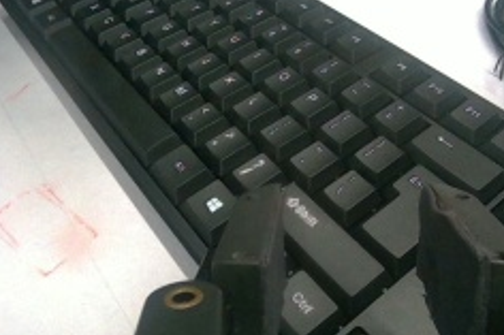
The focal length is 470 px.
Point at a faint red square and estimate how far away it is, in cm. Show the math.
Pixel: (50, 233)
Opposite edges: (19, 253), (64, 208)
Size in pixels = √((64 − 19)² + (253 − 208)²) = 64 px
True size ≈ 2.3 cm
Depth = focal length × true size ÷ size in pixels = 470 × 2.3 ÷ 64 = 16.9 cm
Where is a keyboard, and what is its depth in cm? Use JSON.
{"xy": [240, 92], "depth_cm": 19.3}
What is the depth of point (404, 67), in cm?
19.4
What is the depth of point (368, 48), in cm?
20.5
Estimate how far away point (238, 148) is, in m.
0.173
